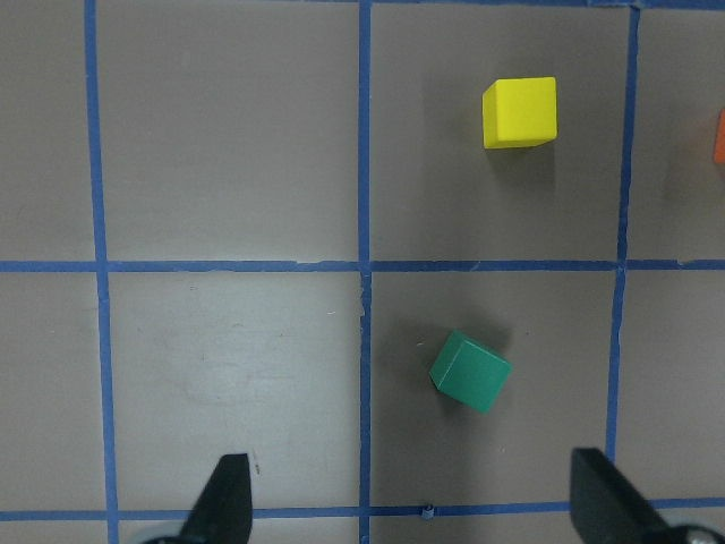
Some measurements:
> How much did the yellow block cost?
The photo can't show what the yellow block cost.
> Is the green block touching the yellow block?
No, the green block and the yellow block are apart.
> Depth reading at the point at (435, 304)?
around 49.3 cm
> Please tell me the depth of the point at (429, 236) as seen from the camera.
around 48.7 cm
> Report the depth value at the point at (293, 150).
around 47.4 cm
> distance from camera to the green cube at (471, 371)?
around 44.9 cm
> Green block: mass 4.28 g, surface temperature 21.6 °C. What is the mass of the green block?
4.28 g
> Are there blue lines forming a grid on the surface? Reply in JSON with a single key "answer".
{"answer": "yes"}
